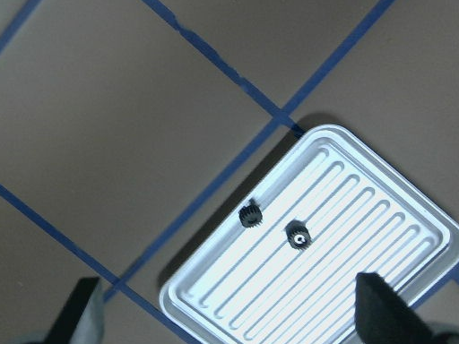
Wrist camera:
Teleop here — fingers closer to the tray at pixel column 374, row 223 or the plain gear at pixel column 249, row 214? the plain gear
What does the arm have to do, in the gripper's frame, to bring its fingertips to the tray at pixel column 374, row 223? 6.4 inches to the right, 2.2 inches down, 9.5 inches forward
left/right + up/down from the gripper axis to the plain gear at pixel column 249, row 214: 1.5 inches to the right, 1.8 inches down
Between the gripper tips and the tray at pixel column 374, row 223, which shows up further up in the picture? the tray at pixel column 374, row 223
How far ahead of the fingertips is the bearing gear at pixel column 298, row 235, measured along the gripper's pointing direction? ~9.5 inches
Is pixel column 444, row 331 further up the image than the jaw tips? no
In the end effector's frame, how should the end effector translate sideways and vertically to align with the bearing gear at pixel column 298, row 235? 3.4 inches to the right, 2.7 inches down
